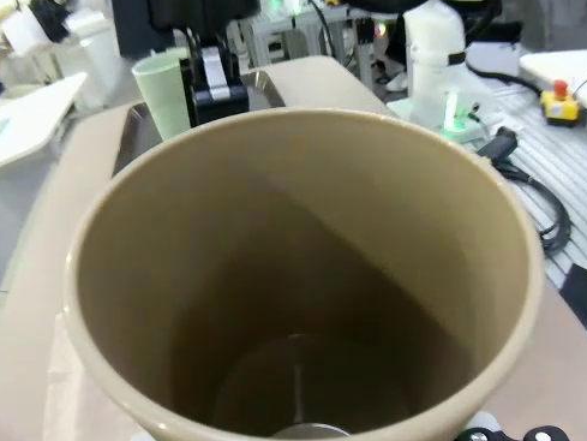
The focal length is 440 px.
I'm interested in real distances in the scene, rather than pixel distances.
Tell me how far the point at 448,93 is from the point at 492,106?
12.9 cm

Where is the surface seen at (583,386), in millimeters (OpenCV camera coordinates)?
(238, 132, 281)

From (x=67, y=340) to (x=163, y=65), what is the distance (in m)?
0.39

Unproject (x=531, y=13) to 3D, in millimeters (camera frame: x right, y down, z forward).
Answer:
(2086, -1829, 3134)

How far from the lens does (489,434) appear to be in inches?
3.55

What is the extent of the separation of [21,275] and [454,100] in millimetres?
834

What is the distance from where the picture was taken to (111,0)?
0.21 m

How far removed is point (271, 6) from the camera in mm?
2281

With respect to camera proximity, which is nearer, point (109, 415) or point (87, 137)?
point (109, 415)

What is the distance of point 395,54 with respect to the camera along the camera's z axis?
2889mm

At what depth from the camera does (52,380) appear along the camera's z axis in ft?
1.19

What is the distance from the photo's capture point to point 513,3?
3.28m

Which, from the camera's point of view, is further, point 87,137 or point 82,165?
point 87,137

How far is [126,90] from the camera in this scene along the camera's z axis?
3.96 meters

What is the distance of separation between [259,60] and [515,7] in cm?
266.9

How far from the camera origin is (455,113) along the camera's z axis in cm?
85.8

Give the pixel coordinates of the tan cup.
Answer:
(298, 327)

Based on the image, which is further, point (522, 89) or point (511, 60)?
point (511, 60)
